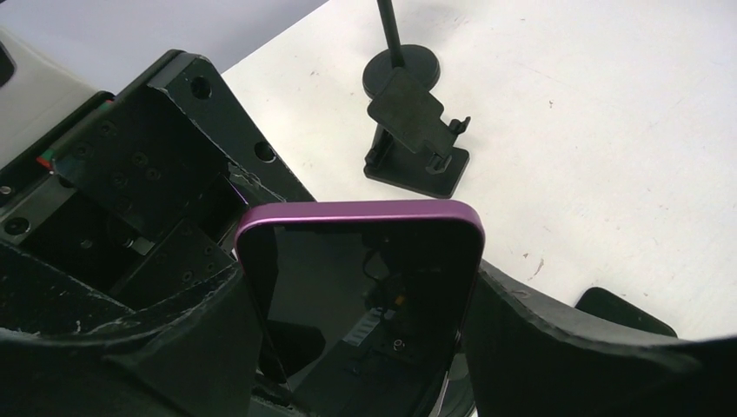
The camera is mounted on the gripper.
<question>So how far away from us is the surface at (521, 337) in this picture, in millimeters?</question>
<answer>around 91 mm</answer>
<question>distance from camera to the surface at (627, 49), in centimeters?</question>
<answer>around 47.0 cm</answer>
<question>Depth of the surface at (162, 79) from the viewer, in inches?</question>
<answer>around 5.0 in</answer>
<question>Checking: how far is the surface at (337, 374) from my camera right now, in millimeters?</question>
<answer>around 135 mm</answer>
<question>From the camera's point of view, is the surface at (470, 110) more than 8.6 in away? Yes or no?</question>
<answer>yes</answer>
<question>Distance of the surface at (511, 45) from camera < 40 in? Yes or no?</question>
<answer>yes</answer>
